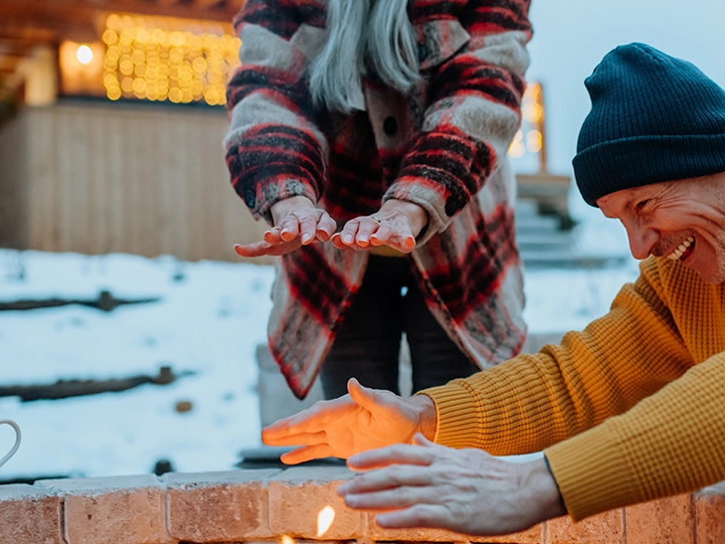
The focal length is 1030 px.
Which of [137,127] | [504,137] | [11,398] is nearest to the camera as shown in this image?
[504,137]

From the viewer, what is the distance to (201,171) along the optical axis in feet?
26.2

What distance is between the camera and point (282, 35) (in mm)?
2119

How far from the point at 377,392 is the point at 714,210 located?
59 cm

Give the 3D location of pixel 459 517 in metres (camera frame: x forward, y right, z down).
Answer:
(1.19, 0.11, 0.28)

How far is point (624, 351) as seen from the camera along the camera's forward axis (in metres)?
1.74

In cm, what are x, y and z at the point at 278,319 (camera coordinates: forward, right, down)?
(212, -17, 10)

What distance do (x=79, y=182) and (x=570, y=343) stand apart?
20.7ft

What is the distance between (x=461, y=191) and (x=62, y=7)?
9.54 metres

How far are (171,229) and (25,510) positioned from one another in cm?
621

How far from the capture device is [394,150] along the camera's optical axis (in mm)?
2060

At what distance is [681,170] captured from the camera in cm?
146

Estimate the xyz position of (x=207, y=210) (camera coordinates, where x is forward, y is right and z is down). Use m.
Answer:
(7.98, -1.19, -0.48)

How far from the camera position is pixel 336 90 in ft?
6.48

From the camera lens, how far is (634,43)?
156 centimetres

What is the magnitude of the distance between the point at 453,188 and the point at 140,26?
29.3ft

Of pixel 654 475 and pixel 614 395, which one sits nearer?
pixel 654 475

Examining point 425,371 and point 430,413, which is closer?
point 430,413

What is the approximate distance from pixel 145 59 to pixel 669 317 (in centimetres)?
853

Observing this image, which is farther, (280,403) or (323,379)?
(280,403)

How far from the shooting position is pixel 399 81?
198cm

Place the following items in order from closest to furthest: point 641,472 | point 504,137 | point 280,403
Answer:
1. point 641,472
2. point 504,137
3. point 280,403

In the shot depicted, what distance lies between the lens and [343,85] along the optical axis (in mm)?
1974
